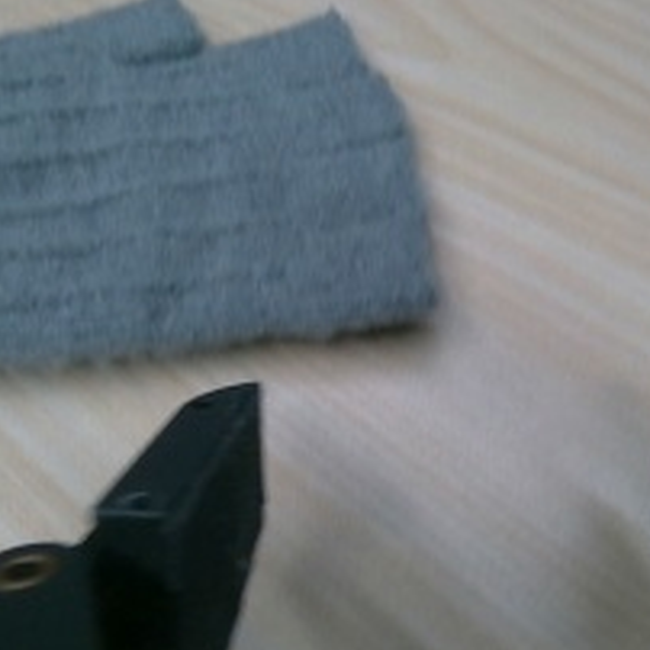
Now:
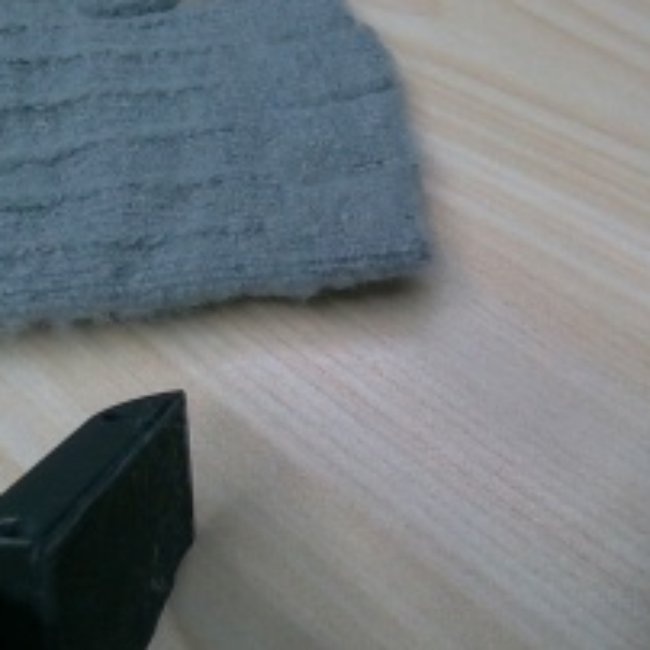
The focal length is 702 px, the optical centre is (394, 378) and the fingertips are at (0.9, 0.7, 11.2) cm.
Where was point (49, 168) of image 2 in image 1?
[88, 215]
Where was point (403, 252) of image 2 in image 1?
[412, 298]
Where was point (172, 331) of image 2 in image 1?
[201, 367]
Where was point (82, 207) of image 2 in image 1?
[118, 253]
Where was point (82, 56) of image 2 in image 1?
[115, 106]
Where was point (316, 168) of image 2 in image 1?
[333, 215]
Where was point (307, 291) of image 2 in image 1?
[325, 333]
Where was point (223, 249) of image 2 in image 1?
[248, 293]
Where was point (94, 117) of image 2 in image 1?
[128, 166]
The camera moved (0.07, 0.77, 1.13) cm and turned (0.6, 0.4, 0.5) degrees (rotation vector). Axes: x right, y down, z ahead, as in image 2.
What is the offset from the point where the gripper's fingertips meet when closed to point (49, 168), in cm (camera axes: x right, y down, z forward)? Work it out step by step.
In image 1: (88, 215)
Lens distortion: small
Corrected for the turn = (88, 215) rotated by (-0.6, -0.4, -0.5) degrees = (81, 225)
Shift in y = 225 - 168 = 57 px
Pixels from centre = 225 - 378 = -153 px
Depth = (focal length * move down - pixels from centre * move ahead) / shift = (702 * 0.77 - (-153) * 1.13) / 57 = (540.54 - (-172.89)) / 57 = 713.43 / 57 = 12.5 cm
Right of the camera = (x - centre x) * depth / focal length = (49 - 394) * 12.5 / 702 = -6.1 cm
Down from the camera = (y - centre y) * depth / focal length = (168 - 378) * 12.5 / 702 = -3.7 cm
Offset = (right, down, depth) - fingertips = (-6.1, -3.7, 12.5) - (0.9, 0.7, 11.2) = (-7.0, -4.4, 1.3) cm
Would closing now pinch that exact spot? no
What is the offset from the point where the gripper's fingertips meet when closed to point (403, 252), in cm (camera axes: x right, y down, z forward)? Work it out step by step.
In image 1: (412, 298)
Lens distortion: small
Corrected for the turn = (412, 298) rotated by (-0.6, -0.4, -0.5) degrees = (406, 305)
Shift in y = 305 - 252 = 53 px
Pixels from centre = 305 - 378 = -73 px
Depth = (focal length * move down - pixels from centre * move ahead) / shift = (702 * 0.77 - (-73) * 1.13) / 53 = (540.54 - (-82.49)) / 53 = 623.03 / 53 = 11.8 cm
Right of the camera = (x - centre x) * depth / focal length = (403 - 394) * 11.8 / 702 = 0.2 cm
Down from the camera = (y - centre y) * depth / focal length = (252 - 378) * 11.8 / 702 = -2.1 cm
Offset = (right, down, depth) - fingertips = (0.2, -2.1, 11.8) - (0.9, 0.7, 11.2) = (-0.7, -2.8, 0.6) cm
Would closing now pinch that exact spot? no
